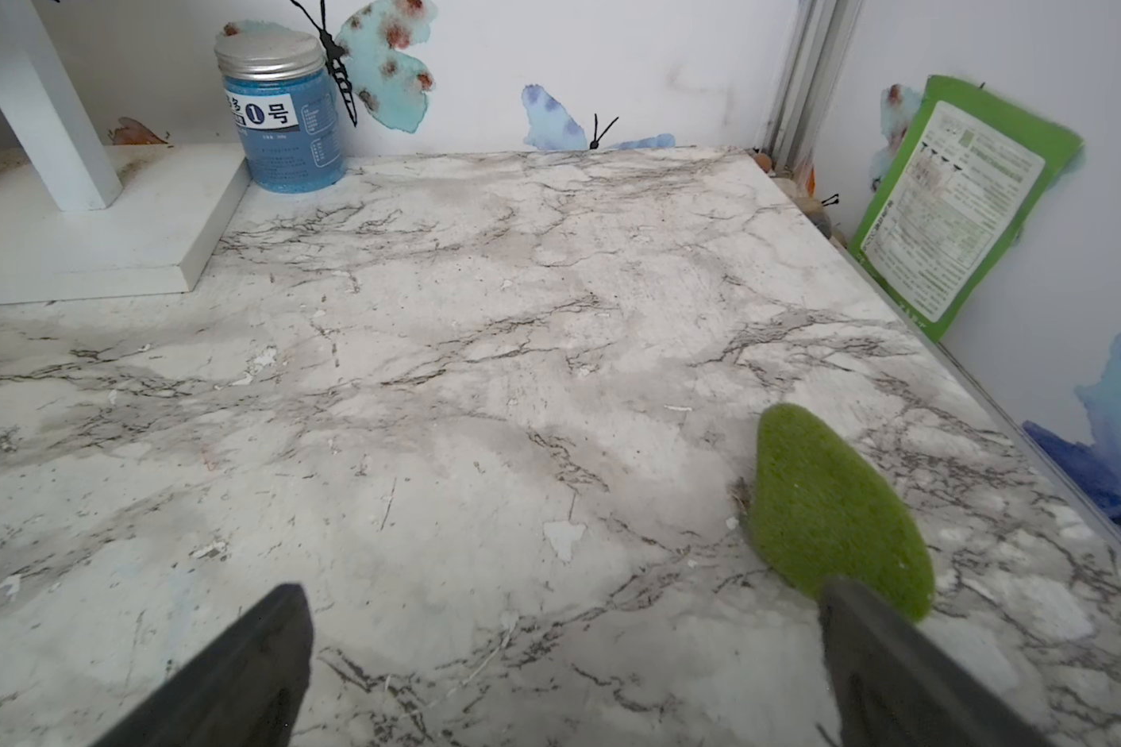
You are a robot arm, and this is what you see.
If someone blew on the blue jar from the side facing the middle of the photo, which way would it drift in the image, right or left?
Left.
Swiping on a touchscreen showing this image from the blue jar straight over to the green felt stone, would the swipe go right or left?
Right.
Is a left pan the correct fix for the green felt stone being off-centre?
No.
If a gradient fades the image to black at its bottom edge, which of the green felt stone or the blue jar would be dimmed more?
The green felt stone.
